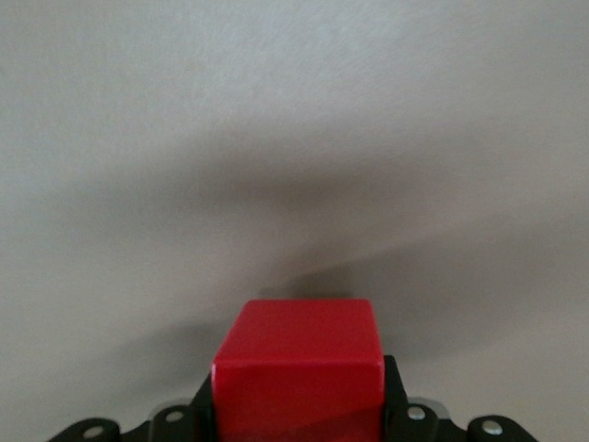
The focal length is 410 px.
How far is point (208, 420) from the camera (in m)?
0.118
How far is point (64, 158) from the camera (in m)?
0.152
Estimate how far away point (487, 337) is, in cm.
18.8
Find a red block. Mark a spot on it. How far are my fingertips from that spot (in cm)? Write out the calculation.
Where the fingertips would meet: at (305, 376), depth ~ 16.4 cm
Red block: at (298, 367), depth ~ 11.3 cm
Forward = object depth - fingertip depth = 11.3 - 16.4 = -5.1 cm
Right of the fingertips ~ 0.1 cm
Down from the fingertips ~ -2.2 cm
Straight-line distance = sqrt(forward**2 + right**2 + down**2) = sqrt((-5.1)**2 + 0.1**2 + (-2.2)**2) = 5.6 cm
